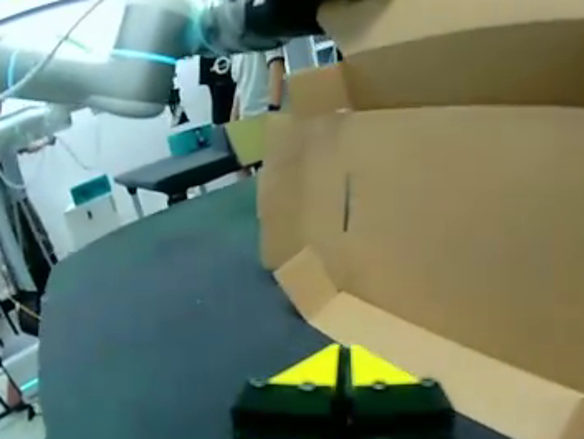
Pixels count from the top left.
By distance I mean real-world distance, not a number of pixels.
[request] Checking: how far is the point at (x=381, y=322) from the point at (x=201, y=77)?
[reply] Approx. 109.9 inches
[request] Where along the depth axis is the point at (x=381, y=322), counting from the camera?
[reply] Approx. 9.0 inches
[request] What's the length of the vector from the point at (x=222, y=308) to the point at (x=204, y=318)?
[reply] Approx. 0.7 inches
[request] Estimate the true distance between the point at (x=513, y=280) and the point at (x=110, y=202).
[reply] Approx. 110.4 inches
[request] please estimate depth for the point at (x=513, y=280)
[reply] Approx. 5.8 inches
